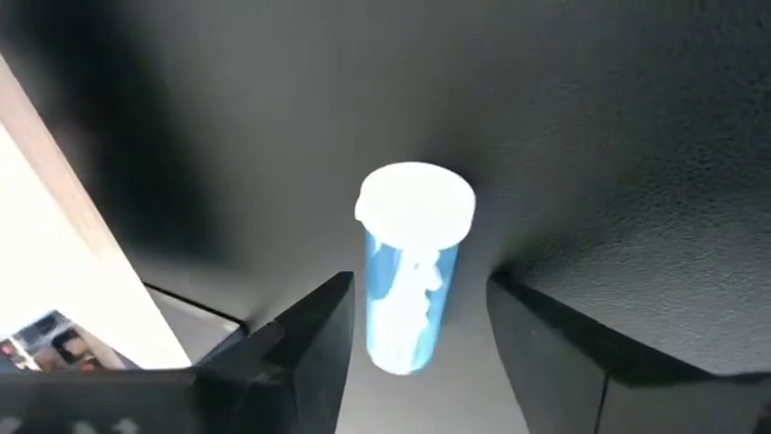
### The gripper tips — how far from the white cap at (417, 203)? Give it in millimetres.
30

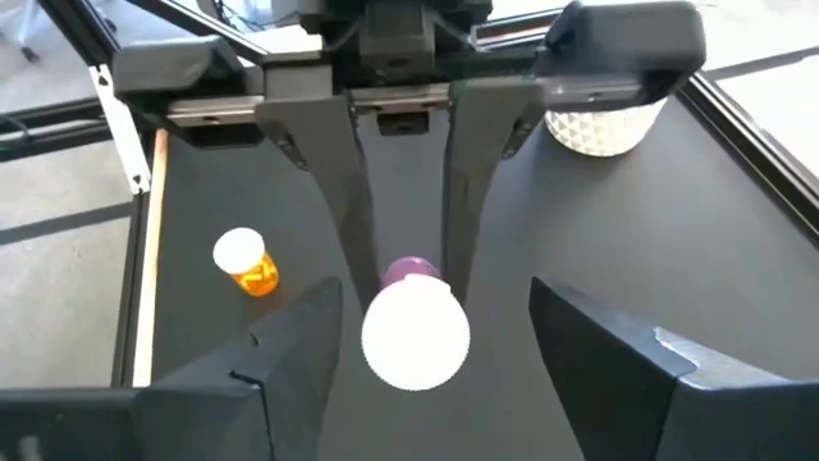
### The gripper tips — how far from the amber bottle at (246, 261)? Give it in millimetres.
320

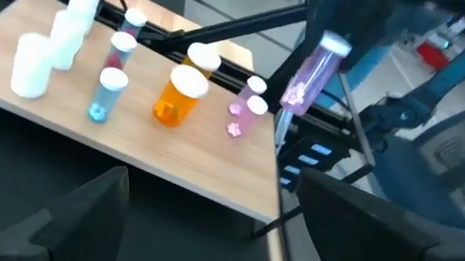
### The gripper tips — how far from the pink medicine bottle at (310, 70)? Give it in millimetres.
170

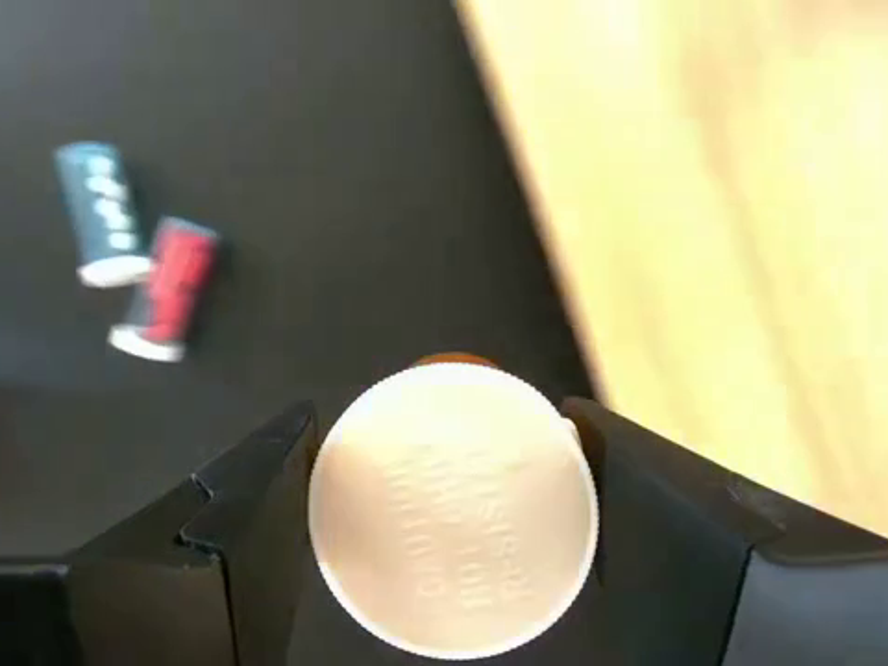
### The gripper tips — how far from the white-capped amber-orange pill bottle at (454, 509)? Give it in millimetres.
20

